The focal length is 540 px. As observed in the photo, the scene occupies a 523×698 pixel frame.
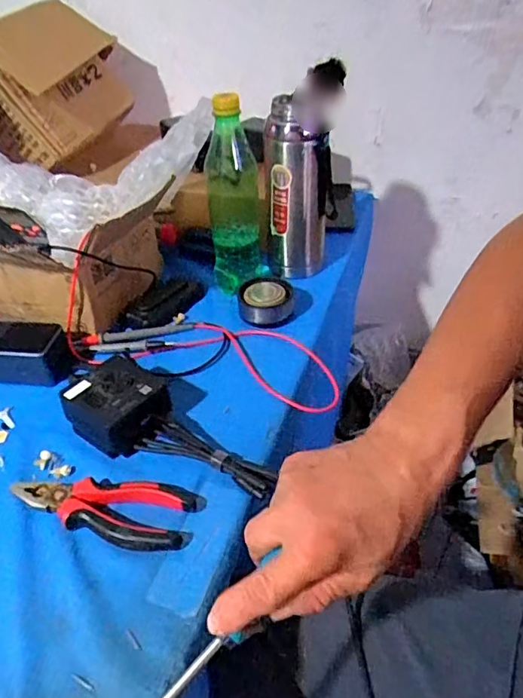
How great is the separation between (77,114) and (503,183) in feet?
2.253

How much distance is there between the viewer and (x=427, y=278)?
1.017m

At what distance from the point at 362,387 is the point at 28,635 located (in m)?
0.743

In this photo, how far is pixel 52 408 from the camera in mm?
553

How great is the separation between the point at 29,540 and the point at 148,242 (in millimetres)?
385

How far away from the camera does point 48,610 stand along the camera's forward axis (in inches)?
15.63

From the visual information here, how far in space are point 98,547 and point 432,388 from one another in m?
0.287

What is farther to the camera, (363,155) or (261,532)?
(363,155)

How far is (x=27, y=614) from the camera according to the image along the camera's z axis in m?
0.395

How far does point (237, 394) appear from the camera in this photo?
0.561 meters

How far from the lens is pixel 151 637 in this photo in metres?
0.378

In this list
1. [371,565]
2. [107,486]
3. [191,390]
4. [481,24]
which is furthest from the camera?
[481,24]

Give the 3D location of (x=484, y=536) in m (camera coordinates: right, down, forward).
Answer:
(0.367, 0.308, 0.890)

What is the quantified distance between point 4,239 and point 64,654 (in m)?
0.464

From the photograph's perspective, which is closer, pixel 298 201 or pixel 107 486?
pixel 107 486

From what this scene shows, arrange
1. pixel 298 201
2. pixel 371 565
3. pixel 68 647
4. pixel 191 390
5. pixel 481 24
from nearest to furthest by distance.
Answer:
pixel 371 565 → pixel 68 647 → pixel 191 390 → pixel 298 201 → pixel 481 24

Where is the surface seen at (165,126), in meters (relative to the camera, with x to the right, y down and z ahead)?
(-0.154, -0.358, 0.869)

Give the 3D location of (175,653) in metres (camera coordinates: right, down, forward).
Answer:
(-0.058, 0.206, 0.367)

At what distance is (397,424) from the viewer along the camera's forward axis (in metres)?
0.336

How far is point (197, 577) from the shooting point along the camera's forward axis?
16.13 inches

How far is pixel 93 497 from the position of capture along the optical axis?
45.3 cm

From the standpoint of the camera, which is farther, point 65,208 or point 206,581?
point 65,208

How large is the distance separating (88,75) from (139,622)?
782 millimetres
